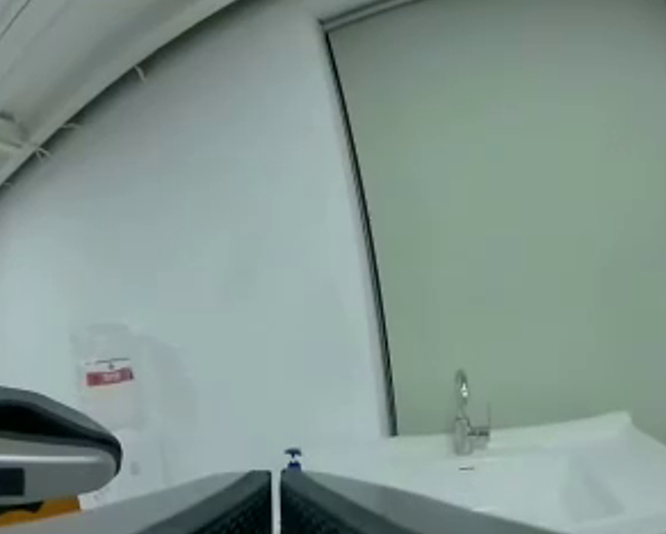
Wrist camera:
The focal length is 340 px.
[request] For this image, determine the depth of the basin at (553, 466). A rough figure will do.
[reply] The scene depth at the basin at (553, 466) is 0.8 metres.
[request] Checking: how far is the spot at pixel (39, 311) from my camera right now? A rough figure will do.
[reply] From the lens, the spot at pixel (39, 311) is about 1.8 metres away.
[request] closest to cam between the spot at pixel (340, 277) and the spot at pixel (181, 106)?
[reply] Comparing how far the spot at pixel (340, 277) and the spot at pixel (181, 106) are from the camera, the nearer is the spot at pixel (340, 277).
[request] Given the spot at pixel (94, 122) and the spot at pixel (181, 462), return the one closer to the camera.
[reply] When the spot at pixel (94, 122) and the spot at pixel (181, 462) are compared by distance to the camera, the closer is the spot at pixel (181, 462).
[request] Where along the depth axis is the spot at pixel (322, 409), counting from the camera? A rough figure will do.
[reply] The photo places the spot at pixel (322, 409) at a depth of 1.1 metres.
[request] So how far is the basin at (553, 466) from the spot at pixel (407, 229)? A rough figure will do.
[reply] The estimated distance from the spot at pixel (407, 229) to the basin at (553, 466) is 0.9 metres.
